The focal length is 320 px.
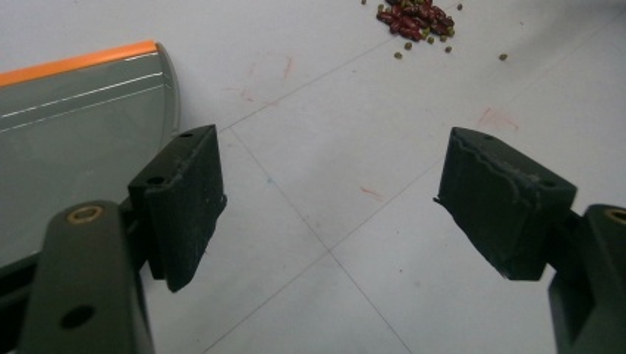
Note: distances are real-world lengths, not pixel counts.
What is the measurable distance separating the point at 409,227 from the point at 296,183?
6.6 centimetres

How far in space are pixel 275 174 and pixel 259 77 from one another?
0.071m

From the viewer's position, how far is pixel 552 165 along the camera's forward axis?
0.668 ft

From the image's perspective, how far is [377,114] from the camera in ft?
0.673

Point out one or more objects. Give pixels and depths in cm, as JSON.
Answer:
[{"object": "dustpan", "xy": [76, 133], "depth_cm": 17.5}]

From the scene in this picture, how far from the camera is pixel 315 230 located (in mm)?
167

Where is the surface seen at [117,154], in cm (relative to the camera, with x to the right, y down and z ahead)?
(-10.6, -1.3, 17.3)

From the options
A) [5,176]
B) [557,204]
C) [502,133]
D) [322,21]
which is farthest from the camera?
[322,21]

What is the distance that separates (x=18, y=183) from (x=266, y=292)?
5.34 inches

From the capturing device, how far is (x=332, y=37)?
0.231m

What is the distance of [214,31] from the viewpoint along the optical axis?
0.721 feet

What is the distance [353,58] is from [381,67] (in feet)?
0.068

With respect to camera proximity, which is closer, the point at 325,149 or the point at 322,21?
the point at 325,149

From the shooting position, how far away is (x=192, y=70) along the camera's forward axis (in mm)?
203

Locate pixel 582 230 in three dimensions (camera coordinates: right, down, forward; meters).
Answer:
(0.058, 0.012, 0.069)

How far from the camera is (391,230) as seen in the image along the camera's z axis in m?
0.172

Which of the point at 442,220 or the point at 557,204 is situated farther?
the point at 442,220

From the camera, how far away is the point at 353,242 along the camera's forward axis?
0.166 metres
